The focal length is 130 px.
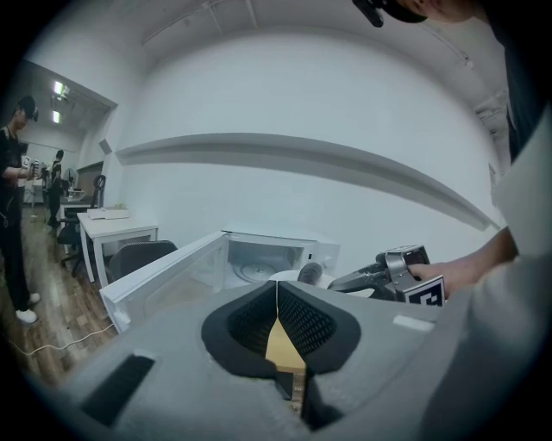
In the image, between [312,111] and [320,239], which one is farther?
[312,111]

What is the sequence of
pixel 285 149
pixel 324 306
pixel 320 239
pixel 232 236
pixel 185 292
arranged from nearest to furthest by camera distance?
pixel 324 306 → pixel 185 292 → pixel 232 236 → pixel 320 239 → pixel 285 149

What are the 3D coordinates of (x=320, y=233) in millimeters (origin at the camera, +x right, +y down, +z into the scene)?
(279, 96, 804)

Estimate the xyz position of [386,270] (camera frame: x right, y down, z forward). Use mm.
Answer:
(174, 83, 162)

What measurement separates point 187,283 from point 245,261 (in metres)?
0.476

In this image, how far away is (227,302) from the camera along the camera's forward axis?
69 mm

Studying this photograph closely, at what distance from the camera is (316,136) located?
61.8 centimetres

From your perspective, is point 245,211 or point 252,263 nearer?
point 252,263

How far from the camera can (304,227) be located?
0.813 meters

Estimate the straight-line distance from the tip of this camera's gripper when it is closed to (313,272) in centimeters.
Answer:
16.9

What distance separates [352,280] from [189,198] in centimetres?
110.2

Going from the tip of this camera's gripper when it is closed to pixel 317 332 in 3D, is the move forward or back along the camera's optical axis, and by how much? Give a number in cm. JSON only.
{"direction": "back", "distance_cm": 5.0}

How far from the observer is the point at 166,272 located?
0.482 ft

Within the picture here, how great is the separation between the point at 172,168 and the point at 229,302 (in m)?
1.308

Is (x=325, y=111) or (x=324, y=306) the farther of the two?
(x=325, y=111)

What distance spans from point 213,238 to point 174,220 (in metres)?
0.904

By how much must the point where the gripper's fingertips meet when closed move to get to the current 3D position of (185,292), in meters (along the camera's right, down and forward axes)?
(-0.185, 0.089, 0.091)

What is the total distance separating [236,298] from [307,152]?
0.897 m

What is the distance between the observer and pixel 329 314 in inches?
2.21

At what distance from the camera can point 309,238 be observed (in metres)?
0.528

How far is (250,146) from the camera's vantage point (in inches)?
32.59

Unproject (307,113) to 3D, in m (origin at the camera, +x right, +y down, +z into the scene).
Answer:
(0.176, -0.608, 0.616)

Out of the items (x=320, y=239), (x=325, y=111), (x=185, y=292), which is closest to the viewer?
(x=185, y=292)

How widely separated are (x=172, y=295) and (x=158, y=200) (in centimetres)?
122.6

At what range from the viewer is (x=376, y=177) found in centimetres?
74.5

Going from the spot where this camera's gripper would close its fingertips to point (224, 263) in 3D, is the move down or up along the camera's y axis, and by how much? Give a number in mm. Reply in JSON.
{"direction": "down", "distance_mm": 107}

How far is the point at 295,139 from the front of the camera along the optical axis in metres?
0.660
